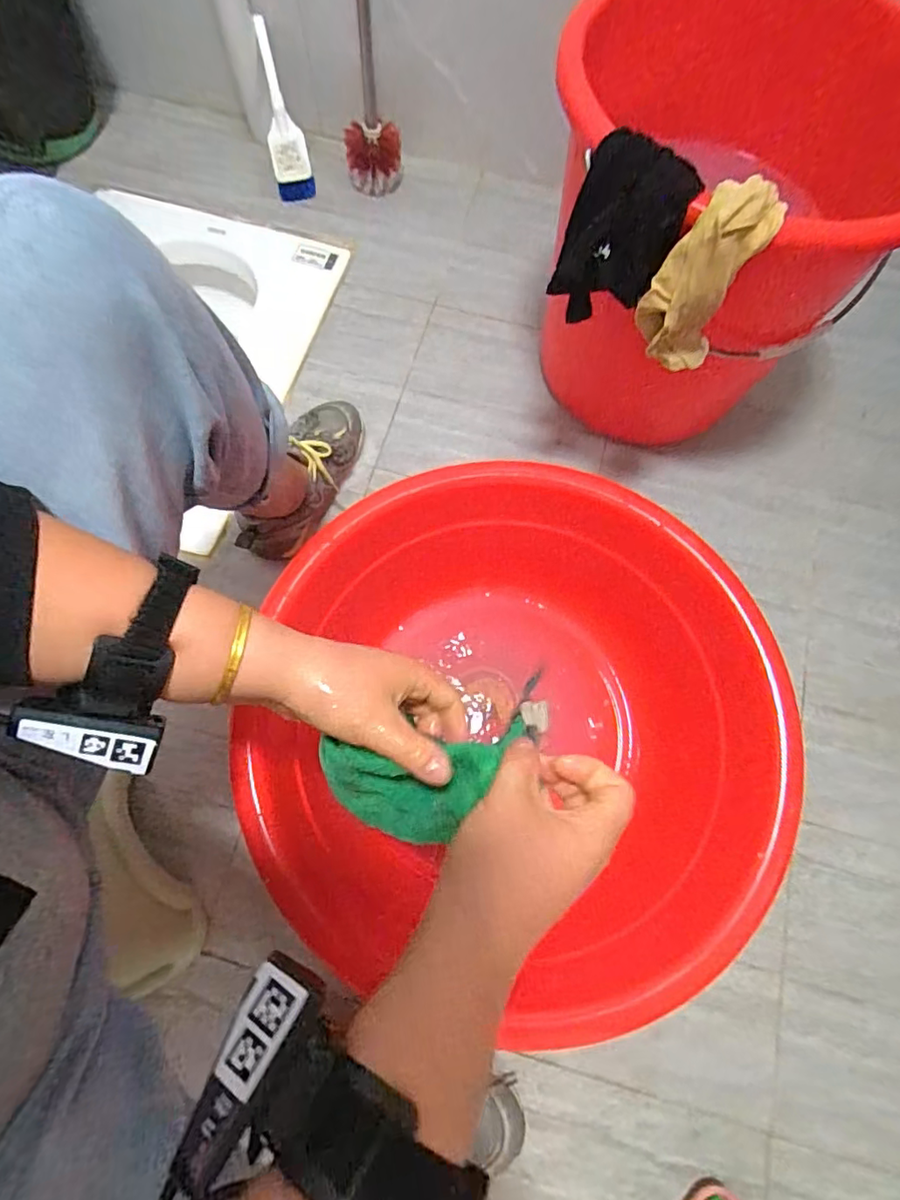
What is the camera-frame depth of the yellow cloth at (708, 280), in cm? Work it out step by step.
Edge pixels: (761, 175), (655, 359)
Actual size across the view ≈ 18.1 cm
Size in pixels = sqrt((761 - 655)^2 + (359 - 175)^2) = 212 px
Focal length ≈ 550 px
Distance = focal length * actual size / size in pixels = 550 * 18.1 / 212 = 47.0 cm
